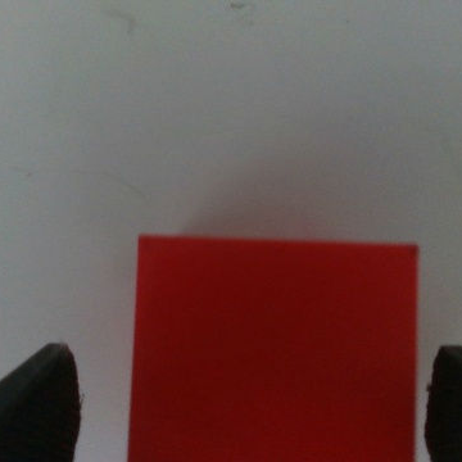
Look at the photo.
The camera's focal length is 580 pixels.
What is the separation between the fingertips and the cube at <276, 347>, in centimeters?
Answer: 1.6
